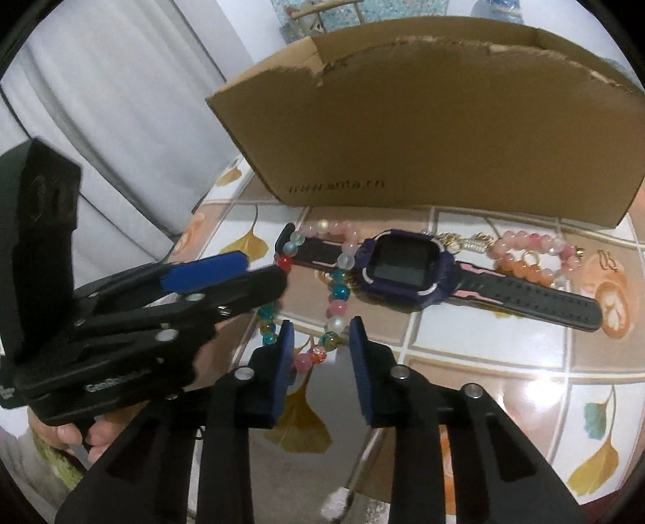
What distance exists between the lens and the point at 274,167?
0.17 m

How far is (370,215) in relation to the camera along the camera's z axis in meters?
0.17

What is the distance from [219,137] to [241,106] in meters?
1.45

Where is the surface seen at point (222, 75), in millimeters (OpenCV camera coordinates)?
(-639, -1253, 1175)

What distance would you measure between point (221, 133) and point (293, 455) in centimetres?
160.3

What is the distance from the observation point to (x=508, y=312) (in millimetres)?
103

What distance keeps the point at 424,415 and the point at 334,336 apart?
7.5 centimetres

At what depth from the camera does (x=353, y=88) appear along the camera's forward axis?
97mm

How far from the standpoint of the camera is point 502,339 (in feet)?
0.32

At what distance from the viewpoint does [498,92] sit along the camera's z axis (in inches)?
2.71

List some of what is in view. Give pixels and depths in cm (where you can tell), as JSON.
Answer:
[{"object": "dark blue smartwatch", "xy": [407, 274], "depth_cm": 12.3}, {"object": "open cardboard box", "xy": [443, 133], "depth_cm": 10.3}, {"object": "small gold chain", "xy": [469, 241]}, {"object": "pink bead bracelet", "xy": [531, 258]}, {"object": "multicoloured bead bracelet", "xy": [336, 306]}]

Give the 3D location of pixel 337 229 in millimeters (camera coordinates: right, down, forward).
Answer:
(12, -24, 161)

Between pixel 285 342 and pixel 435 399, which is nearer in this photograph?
pixel 435 399

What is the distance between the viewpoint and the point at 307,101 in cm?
11.0

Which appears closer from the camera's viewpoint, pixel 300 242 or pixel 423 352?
pixel 423 352

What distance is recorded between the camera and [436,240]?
0.13 metres

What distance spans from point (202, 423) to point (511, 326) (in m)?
0.14

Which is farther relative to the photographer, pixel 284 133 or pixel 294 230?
pixel 294 230
